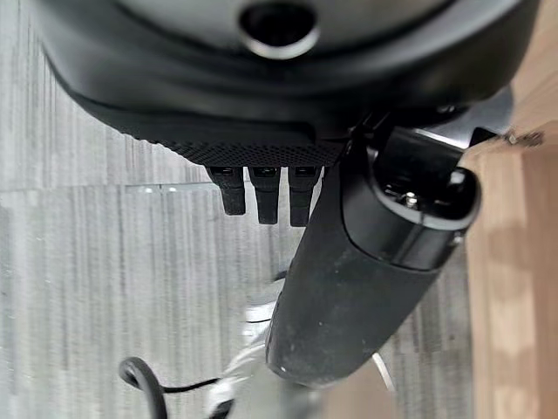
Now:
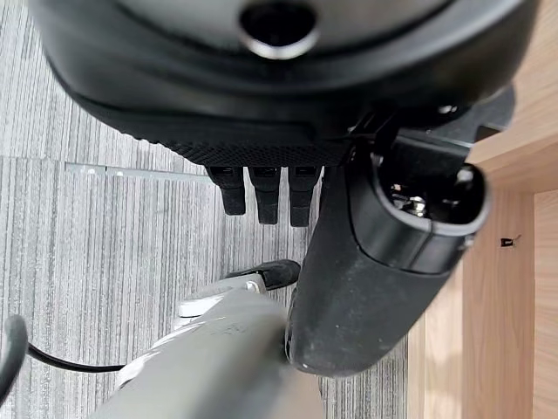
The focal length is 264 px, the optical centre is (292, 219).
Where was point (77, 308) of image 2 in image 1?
[148, 315]
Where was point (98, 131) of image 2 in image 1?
[150, 153]
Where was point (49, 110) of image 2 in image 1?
[106, 140]
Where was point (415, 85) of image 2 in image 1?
on the gripper
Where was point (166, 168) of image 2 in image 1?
hidden
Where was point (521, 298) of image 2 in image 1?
out of view
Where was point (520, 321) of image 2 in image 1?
out of view
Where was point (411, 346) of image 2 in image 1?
[476, 334]
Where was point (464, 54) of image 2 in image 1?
on the gripper
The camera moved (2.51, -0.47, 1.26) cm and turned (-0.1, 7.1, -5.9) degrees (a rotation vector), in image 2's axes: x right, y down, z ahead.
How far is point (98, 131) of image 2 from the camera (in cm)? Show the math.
Same point in image 1: (150, 153)
Lens distortion: small
Without the rotation = (150, 153) rotated by (0.1, -7.1, 5.9) degrees = (113, 130)
Parallax in x = 113 − 98 = 15 px
Pixels from centre = 113 − 292 = -179 px
Depth = (focal length × move right − pixels from centre × move ahead) ÷ parallax = (264 × 2.51 − (-179) × 1.26) ÷ 15 = (662.64 − (-225.54)) ÷ 15 = 888.18 ÷ 15 = 59.2 cm
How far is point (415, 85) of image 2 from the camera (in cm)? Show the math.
Same point in image 1: it moves with the camera, so can't triangulate
Estimated depth ≈ 4.7 cm
